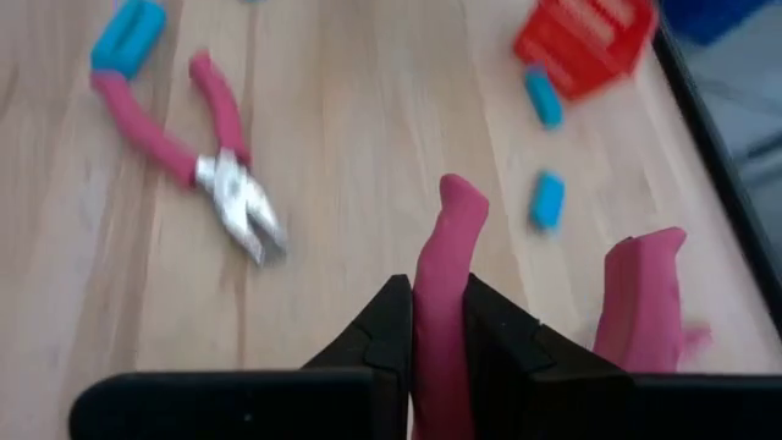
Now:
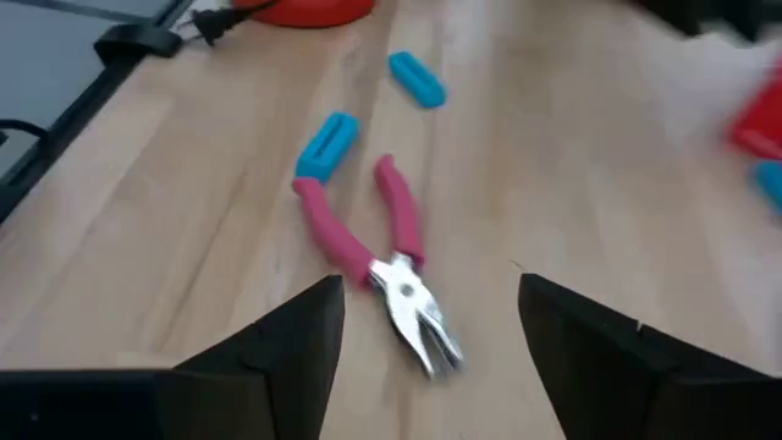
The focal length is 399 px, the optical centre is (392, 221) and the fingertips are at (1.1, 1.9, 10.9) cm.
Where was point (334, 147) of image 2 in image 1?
[137, 39]
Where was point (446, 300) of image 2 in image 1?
[274, 193]
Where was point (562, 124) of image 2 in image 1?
[381, 23]
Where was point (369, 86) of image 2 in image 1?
out of view
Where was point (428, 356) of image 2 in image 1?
[256, 247]
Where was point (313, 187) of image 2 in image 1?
[116, 83]
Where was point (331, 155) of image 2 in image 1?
[135, 48]
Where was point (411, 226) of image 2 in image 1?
[234, 125]
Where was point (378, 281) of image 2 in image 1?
[204, 180]
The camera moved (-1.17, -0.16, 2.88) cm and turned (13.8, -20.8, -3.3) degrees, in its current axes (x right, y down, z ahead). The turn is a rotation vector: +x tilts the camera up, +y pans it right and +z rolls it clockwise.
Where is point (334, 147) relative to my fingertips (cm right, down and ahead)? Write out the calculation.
Same point in image 1: (137, 39)
Lens distortion: small
With the camera's turn undone = (137, 39) rotated by (-13.8, 20.8, 3.3) degrees = (325, 154)
Parallax in x = 325 - 334 = -9 px, too small to triangulate
Depth ≈ 25.6 cm
Right of the camera = (x - centre x) · depth / focal length = (334 - 392) · 25.6 / 399 = -3.7 cm
Down from the camera = (y - centre y) · depth / focal length = (147 - 221) · 25.6 / 399 = -4.7 cm
Offset = (right, down, depth) - fingertips = (-3.7, -4.7, 25.6) - (1.1, 1.9, 10.9) = (-4.8, -6.6, 14.7) cm
Between the fingers? no
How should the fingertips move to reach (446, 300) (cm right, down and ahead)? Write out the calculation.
Same point in image 1: (274, 193)
Lens distortion: small
With the camera's turn undone = (274, 193) rotated by (-13.8, 20.8, 3.3) degrees = (421, 288)
Parallax in x = 421 - 446 = -25 px
Pixels from centre = 421 - 392 = 29 px
Depth = (focal length · move right - pixels from centre · move ahead) / parallax = (399 · (-1.17) - 29 · 2.88) / (-25) = (-466.83 - 83.52) / (-25) = -550.35 / (-25) = 22.0 cm
Right of the camera = (x - centre x) · depth / focal length = (446 - 392) · 22.0 / 399 = 3.0 cm
Down from the camera = (y - centre y) · depth / focal length = (300 - 221) · 22.0 / 399 = 4.4 cm
Offset = (right, down, depth) - fingertips = (3.0, 4.4, 22.0) - (1.1, 1.9, 10.9) = (1.9, 2.5, 11.1) cm
Between the fingers? no
